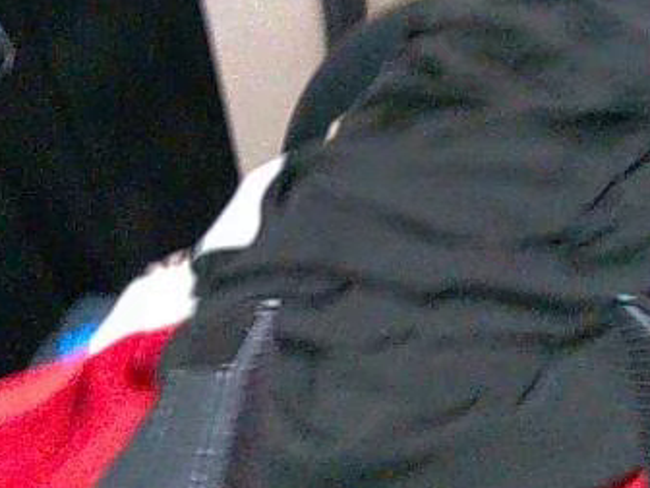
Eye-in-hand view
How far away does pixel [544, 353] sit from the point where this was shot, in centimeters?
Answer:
The camera is 23.6 centimeters from pixel [544, 353].
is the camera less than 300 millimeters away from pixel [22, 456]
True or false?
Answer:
True
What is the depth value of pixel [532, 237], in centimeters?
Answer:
I'd say 26.5 centimeters.
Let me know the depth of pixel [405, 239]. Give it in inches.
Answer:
It's about 10.7 inches away.
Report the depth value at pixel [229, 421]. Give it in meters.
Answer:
It's about 0.078 meters away.
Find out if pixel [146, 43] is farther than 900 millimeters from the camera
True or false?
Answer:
False
